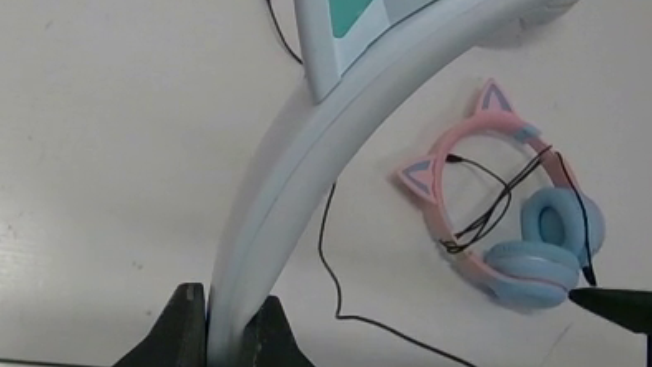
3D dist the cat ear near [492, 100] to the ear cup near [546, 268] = 18.7 cm
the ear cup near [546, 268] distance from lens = 62.2 cm
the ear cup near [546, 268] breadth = 7.3 cm
